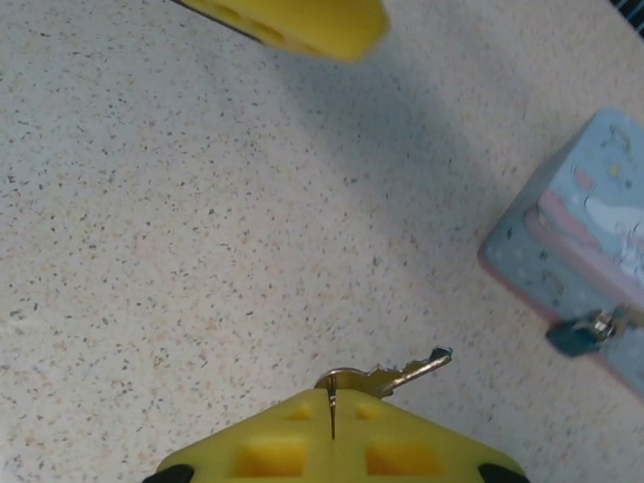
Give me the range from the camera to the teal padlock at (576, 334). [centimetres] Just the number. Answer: 29.9
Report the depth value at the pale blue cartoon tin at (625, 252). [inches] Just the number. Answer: 10.6
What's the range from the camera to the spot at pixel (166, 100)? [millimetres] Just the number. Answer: 334
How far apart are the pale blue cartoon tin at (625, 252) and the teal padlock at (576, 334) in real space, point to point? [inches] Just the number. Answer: 2.5
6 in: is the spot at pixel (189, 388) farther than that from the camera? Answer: Yep
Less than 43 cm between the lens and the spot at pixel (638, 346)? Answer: Yep
